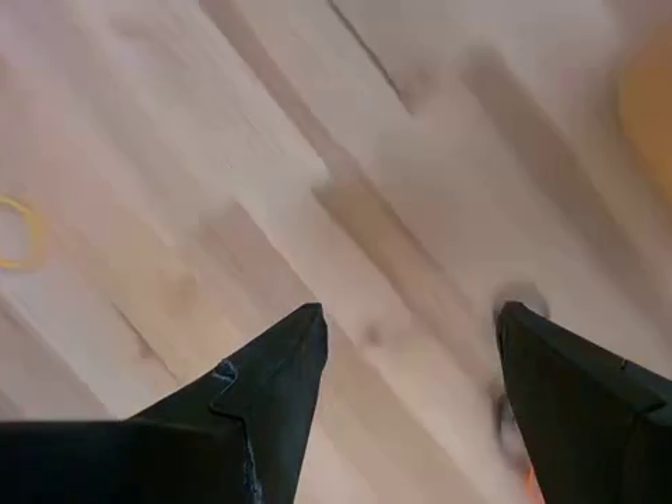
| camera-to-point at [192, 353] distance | 241 mm |
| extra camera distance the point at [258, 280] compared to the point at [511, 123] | 38 mm |
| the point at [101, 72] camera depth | 217 mm |
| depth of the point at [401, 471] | 234 mm |
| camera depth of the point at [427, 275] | 209 mm |
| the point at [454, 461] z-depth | 227 mm |
